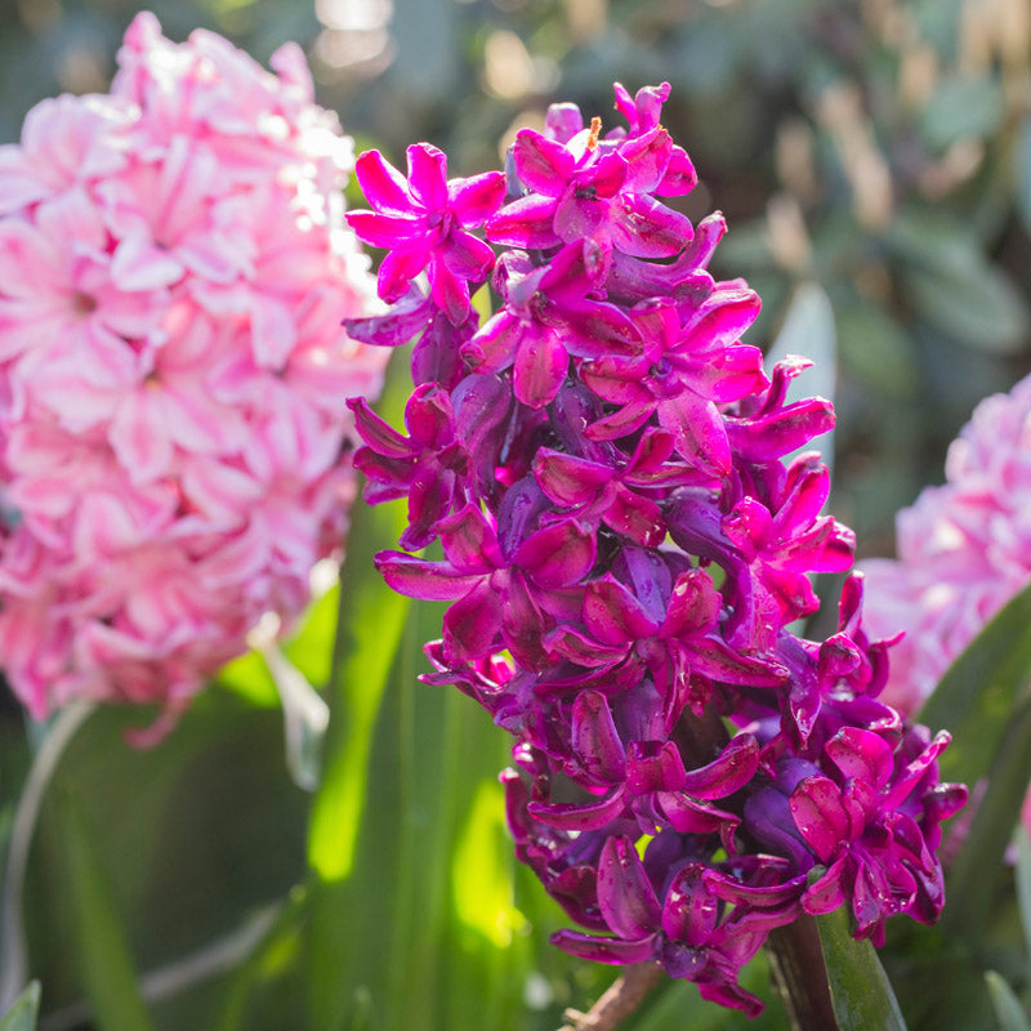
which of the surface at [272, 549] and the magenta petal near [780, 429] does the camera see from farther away The surface at [272, 549].
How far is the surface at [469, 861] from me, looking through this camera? 45.5 cm.
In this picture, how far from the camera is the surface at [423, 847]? 43.0 cm.
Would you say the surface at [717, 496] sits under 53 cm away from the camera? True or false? True.
